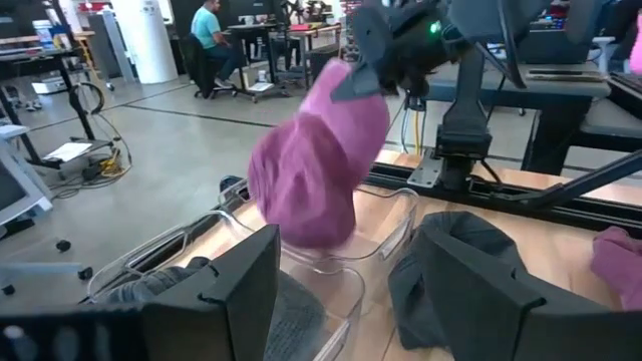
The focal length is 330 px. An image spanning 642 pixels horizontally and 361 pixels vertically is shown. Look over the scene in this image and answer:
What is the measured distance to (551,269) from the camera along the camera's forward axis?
44.7 centimetres

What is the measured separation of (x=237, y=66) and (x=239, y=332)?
506.7 centimetres

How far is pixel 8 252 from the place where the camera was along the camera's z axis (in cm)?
193.0

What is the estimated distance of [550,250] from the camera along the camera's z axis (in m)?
0.481

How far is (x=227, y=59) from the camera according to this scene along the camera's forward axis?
15.106ft

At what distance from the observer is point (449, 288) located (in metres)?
0.086

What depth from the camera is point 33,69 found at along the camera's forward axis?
117.39 inches

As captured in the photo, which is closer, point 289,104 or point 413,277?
point 413,277

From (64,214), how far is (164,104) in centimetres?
276.9

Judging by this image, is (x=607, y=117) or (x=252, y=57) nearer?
(x=607, y=117)

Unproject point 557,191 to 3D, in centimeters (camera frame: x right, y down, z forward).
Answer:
(38.0, 1.2, 52.4)

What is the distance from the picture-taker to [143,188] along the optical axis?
2.560 meters

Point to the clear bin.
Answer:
(396,215)

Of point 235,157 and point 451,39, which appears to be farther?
point 235,157

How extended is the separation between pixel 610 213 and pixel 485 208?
189 mm

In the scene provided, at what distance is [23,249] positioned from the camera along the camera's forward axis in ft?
6.370

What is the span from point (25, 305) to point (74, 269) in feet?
0.760

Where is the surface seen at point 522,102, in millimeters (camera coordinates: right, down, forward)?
(486, -198, 789)
